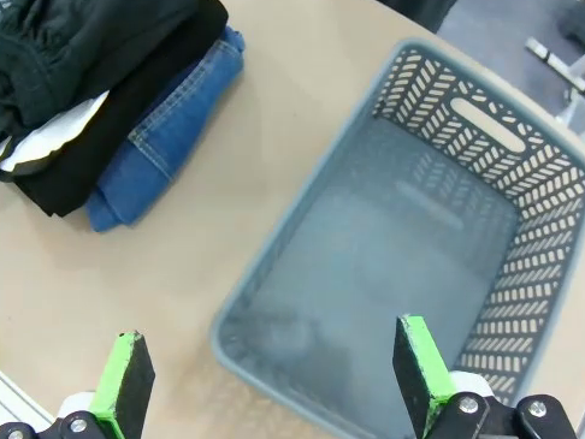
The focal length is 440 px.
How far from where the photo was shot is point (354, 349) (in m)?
0.391

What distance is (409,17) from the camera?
663mm

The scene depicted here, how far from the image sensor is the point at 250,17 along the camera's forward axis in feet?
1.568

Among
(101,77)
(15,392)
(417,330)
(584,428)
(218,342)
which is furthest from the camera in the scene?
(584,428)

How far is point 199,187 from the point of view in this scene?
418 millimetres

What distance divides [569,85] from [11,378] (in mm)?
2134

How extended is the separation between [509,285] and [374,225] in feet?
0.482

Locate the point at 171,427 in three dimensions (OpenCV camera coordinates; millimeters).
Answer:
(-110, 190, 358)

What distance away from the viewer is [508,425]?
88 millimetres

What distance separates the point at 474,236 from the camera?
17.00 inches

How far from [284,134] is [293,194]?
0.214 ft

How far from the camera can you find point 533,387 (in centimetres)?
40.2

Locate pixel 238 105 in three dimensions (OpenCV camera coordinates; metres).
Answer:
(-0.056, -0.120, 0.446)

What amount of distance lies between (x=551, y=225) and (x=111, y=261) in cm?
42.2

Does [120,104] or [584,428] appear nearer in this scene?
[120,104]

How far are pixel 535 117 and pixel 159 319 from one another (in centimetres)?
38.5

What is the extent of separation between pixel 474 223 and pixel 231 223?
0.824 feet

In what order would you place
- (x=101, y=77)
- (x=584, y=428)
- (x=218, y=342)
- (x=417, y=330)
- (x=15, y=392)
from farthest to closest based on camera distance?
(x=584, y=428) > (x=15, y=392) > (x=101, y=77) > (x=218, y=342) > (x=417, y=330)

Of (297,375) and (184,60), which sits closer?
(184,60)

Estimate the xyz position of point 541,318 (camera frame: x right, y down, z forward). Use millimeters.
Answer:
(198, 78, 304)

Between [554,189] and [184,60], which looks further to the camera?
[554,189]

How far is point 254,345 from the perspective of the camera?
38.2 centimetres

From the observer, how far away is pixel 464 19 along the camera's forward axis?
1.644 meters
